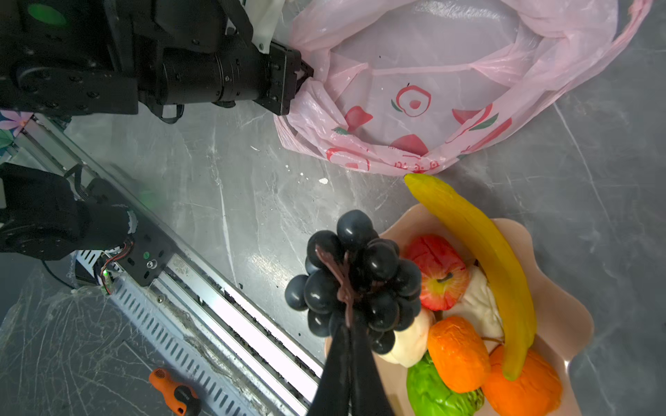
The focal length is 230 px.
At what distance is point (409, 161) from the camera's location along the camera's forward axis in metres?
0.286

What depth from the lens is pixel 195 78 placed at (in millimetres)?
204

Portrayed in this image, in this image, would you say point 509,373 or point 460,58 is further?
point 460,58

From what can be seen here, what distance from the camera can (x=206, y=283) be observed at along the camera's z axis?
345mm

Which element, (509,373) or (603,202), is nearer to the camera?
(509,373)

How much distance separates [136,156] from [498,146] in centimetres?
58.0

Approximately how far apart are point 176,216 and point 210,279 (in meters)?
0.115

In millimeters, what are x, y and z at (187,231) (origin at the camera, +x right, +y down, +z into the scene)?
(-252, 45, 366)

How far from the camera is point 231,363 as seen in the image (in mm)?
319

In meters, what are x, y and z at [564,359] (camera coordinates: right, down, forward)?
(0.210, 0.145, 0.226)

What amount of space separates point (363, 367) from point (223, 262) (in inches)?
13.54

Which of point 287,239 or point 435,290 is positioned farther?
point 287,239

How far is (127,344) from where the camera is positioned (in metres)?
0.341

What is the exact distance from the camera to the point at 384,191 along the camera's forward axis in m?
0.332

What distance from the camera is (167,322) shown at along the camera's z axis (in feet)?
1.120

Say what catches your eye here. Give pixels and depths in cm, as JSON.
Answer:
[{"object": "banana", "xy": [479, 252], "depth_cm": 24.2}, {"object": "bench", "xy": [252, 201], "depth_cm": 35.9}, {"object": "green fruit", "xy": [436, 392], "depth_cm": 21.7}, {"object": "plastic bag", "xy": [415, 119], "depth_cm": 34.3}, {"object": "apple", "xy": [440, 274], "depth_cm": 22.9}, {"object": "bowl", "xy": [561, 319], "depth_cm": 23.0}]

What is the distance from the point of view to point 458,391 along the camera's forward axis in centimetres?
20.3

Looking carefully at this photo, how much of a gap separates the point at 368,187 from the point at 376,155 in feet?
0.190
